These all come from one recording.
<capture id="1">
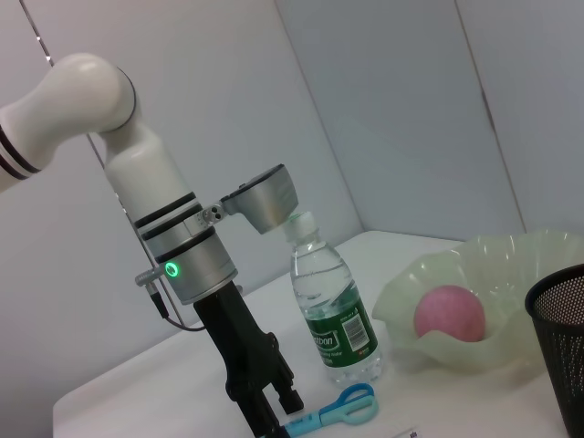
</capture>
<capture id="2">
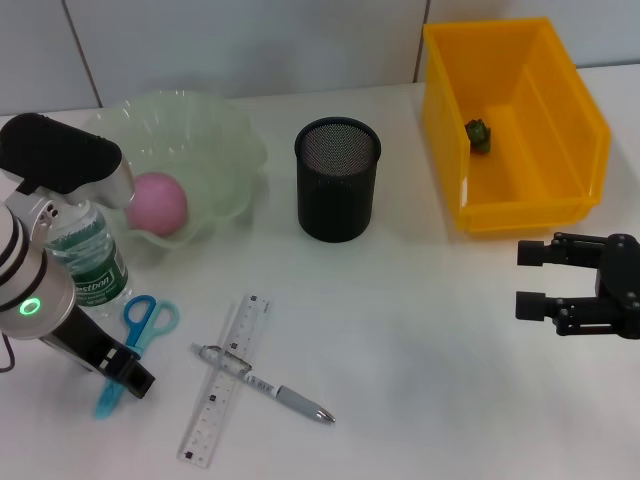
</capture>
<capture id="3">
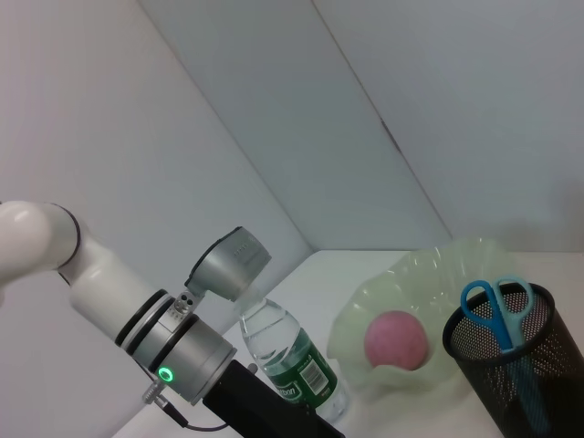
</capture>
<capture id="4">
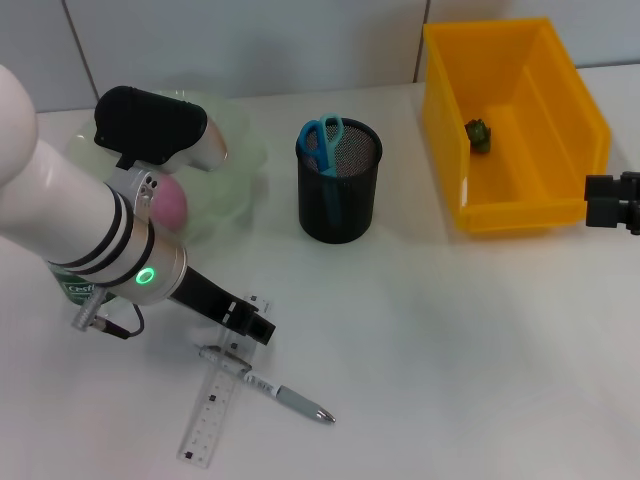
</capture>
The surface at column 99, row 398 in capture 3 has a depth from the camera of 89.3 centimeters.
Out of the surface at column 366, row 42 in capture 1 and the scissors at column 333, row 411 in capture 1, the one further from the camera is the surface at column 366, row 42 in capture 1.
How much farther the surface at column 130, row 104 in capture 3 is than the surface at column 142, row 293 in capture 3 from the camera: 47.9 centimeters.
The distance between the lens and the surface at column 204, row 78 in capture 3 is 95.3 centimeters.
